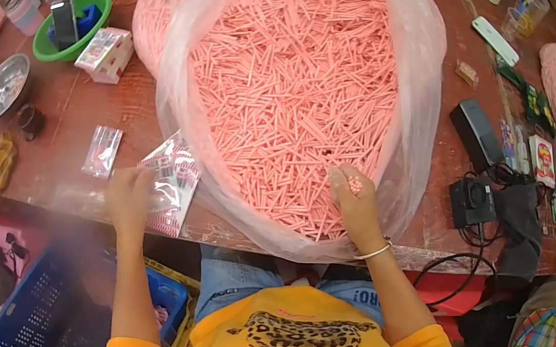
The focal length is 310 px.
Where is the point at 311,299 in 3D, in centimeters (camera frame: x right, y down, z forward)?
(6.3, 20.5, 47.9)

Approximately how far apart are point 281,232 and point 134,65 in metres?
0.476

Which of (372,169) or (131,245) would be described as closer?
(131,245)

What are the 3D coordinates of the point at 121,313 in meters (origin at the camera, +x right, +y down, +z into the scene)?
(-0.215, 0.203, 0.365)

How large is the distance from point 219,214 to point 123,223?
0.496 feet

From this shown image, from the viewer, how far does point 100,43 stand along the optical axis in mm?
519

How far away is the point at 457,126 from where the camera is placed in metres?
0.526

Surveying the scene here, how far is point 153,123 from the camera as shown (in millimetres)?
542

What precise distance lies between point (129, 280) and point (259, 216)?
0.696 feet

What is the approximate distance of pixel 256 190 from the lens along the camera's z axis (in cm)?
47.4

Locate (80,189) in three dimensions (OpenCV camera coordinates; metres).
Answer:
(-0.373, 0.030, 0.499)

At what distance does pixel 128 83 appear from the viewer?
576 mm

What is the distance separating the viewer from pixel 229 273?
588 millimetres

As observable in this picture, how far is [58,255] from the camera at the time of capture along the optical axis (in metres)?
0.653

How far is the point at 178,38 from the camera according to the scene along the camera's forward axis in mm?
452

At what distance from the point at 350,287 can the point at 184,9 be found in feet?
2.009

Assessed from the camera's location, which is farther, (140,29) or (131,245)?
(140,29)

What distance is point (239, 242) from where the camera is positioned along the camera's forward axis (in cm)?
48.0

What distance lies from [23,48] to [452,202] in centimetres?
118.1

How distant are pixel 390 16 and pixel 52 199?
0.715 metres
